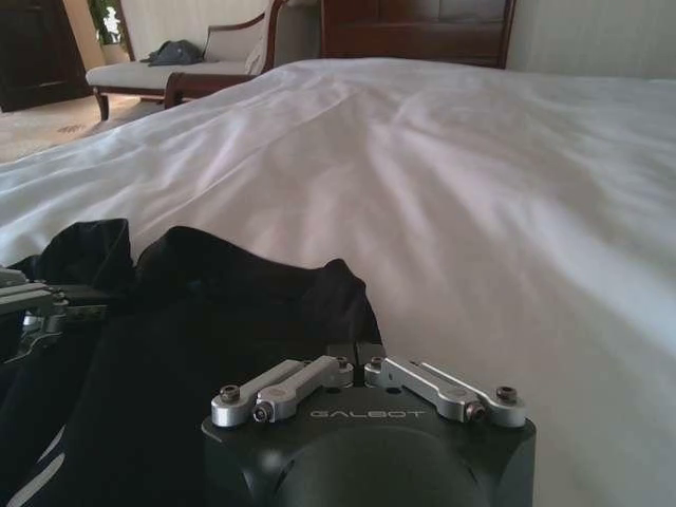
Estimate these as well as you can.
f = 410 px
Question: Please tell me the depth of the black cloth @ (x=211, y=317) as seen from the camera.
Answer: I'd estimate 0.261 meters.

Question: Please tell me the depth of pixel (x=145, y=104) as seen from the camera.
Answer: I'd estimate 3.791 meters.

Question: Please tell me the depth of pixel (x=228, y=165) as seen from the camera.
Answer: I'd estimate 0.492 meters.

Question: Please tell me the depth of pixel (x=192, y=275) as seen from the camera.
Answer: I'd estimate 0.292 meters.

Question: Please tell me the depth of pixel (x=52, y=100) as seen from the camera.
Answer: I'd estimate 4.040 meters.

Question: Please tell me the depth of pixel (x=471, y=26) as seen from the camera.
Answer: I'd estimate 2.310 meters.

